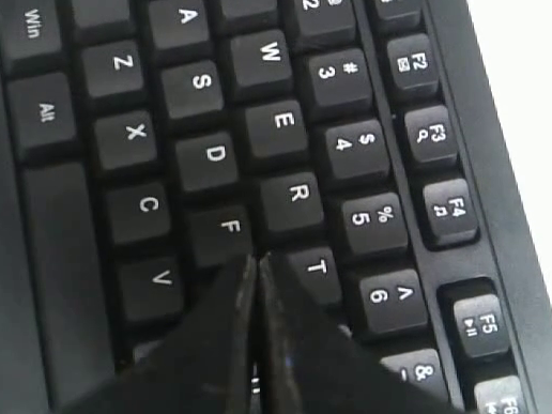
From the viewpoint of this photo, the spot at (219, 51) is 135 mm away.
The spot at (123, 327) sits 130 mm from the camera.
The spot at (456, 397) is at a depth of 131 mm.
Comparing the spot at (261, 345) and the spot at (113, 30), the smaller distance from the camera belongs to the spot at (261, 345).
The camera is separated from the spot at (432, 18) by 138 mm.
The spot at (261, 345) and the spot at (123, 327) are 43 mm apart.
From the viewpoint of this photo, the spot at (234, 43) is 133 mm away.
